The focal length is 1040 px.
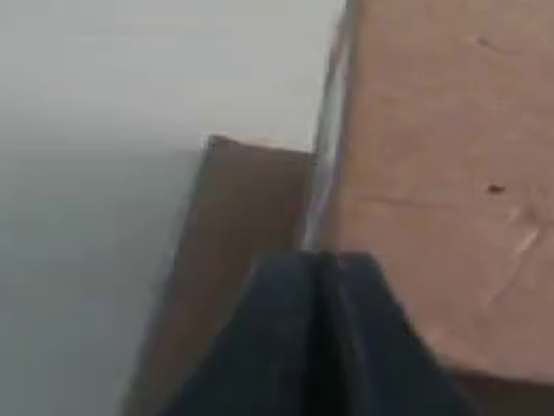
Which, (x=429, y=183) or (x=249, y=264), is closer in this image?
(x=429, y=183)

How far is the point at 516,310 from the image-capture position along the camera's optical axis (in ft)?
0.73

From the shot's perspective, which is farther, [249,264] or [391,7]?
[249,264]

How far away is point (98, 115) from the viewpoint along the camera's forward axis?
43.1 centimetres

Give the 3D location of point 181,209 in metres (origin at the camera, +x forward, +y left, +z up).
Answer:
(0.393, 0.035, 0.000)

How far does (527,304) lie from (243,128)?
0.22 m

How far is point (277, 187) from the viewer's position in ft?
1.31

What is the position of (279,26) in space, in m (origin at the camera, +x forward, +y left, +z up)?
(0.491, -0.001, 0.086)

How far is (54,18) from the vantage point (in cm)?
48.2

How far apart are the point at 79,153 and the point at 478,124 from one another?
192 mm

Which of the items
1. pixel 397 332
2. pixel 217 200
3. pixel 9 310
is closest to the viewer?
pixel 397 332

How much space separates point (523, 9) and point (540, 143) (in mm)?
67

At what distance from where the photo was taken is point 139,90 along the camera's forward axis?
44.5 cm

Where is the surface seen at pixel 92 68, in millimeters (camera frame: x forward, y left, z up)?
(454, 81, 60)

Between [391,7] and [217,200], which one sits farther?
[217,200]

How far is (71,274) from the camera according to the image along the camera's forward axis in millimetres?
367

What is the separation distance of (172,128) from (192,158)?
0.78 inches

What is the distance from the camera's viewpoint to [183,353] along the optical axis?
34.0 cm

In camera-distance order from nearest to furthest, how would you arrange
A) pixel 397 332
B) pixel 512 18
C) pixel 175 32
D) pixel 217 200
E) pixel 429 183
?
pixel 397 332, pixel 429 183, pixel 512 18, pixel 217 200, pixel 175 32

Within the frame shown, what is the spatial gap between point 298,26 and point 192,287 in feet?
0.58

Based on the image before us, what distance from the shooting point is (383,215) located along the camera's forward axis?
242 millimetres

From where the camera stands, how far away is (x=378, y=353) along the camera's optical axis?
9.4cm

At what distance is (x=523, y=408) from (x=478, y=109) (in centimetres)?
8.8
